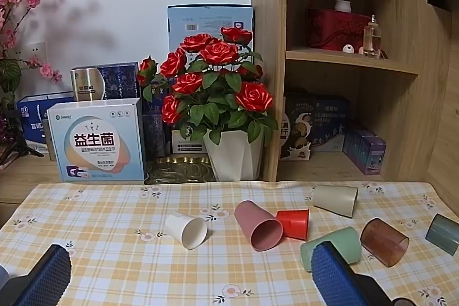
1. If a vertical line is drawn on the image halfway between the pink cup located at <268, 234> and the green cup located at <346, 240>, is the pink cup located at <268, 234> to its left or right?
left
2. From the camera's spot, on which side of the pink cup located at <268, 234> should I tell someone to look for the green cup located at <346, 240>, left or right?
right
3. If someone named the wrong side of the red cup located at <294, 221> for the white cup located at <189, 230> from the camera's view, which side would the error say: right or left?
right
